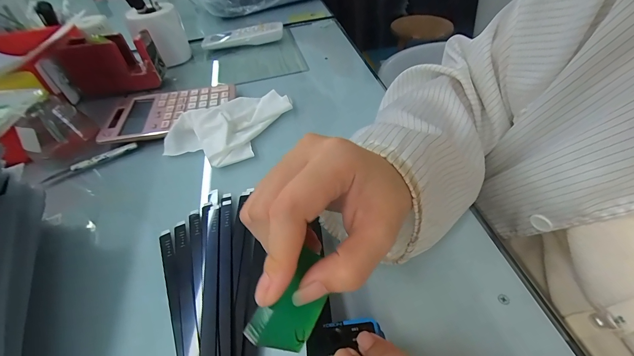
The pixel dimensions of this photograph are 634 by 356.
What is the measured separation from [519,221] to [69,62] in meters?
0.638

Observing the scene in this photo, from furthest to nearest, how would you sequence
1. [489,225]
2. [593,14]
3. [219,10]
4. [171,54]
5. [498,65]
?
[219,10], [171,54], [489,225], [498,65], [593,14]

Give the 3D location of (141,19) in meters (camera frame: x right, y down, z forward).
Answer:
(-0.298, -0.269, 0.501)

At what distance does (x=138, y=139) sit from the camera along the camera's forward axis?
385mm

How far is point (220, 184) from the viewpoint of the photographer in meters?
0.326

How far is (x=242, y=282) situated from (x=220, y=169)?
147mm

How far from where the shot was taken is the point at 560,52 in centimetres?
22.0

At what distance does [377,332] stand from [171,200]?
0.306 m

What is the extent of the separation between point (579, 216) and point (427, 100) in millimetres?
153

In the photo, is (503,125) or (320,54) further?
(320,54)

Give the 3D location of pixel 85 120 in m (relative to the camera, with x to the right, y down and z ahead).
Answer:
(-0.309, -0.076, 0.395)

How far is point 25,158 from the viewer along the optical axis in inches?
14.85

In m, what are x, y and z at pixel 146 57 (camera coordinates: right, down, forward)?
(-0.266, -0.189, 0.463)

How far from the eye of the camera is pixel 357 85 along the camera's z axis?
907 mm

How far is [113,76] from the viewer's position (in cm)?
47.8

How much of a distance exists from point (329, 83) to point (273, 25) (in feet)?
0.957

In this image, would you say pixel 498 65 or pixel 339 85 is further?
pixel 339 85

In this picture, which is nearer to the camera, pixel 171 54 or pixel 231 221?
pixel 231 221

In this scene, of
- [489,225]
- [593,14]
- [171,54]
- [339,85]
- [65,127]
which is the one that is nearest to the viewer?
[593,14]

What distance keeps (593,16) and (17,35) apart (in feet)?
2.650

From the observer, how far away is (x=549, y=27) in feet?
0.729

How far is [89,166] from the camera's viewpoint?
1.199ft

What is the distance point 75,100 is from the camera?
48.8cm
